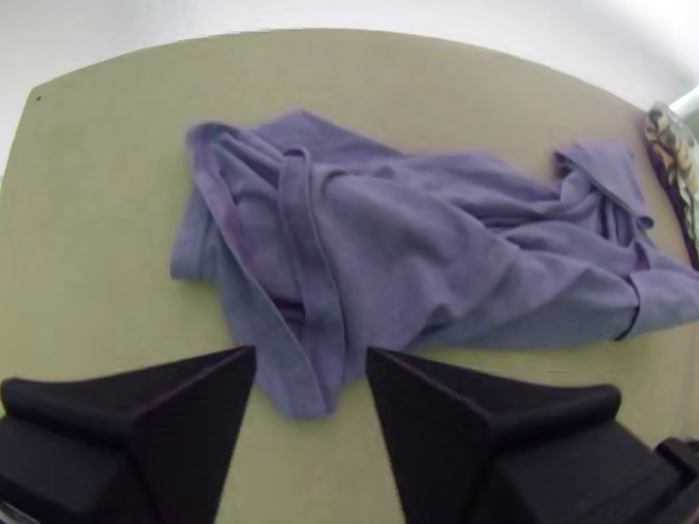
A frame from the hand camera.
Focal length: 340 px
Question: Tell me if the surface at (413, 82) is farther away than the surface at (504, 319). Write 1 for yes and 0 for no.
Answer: 1

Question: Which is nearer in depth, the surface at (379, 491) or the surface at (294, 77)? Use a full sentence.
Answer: In this photo, of the surface at (379, 491) and the surface at (294, 77), the one closer to the camera is the surface at (379, 491).

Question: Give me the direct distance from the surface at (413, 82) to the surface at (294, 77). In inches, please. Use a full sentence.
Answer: The distance separating the surface at (413, 82) and the surface at (294, 77) is roughly 4.6 in.

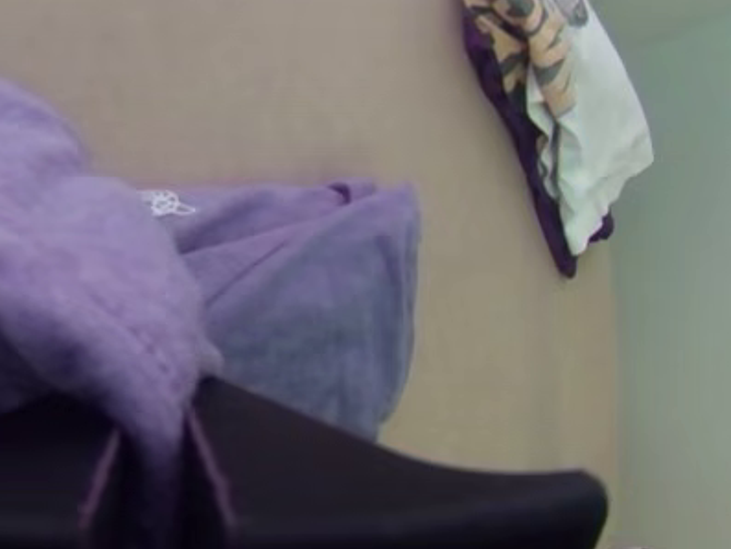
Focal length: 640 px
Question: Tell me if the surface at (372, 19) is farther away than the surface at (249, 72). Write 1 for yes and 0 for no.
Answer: 1

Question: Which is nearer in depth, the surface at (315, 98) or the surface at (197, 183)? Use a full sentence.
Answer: In this photo, of the surface at (315, 98) and the surface at (197, 183), the one closer to the camera is the surface at (197, 183).

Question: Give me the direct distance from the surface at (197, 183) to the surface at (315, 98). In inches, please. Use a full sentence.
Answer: The distance separating the surface at (197, 183) and the surface at (315, 98) is roughly 4.5 in.

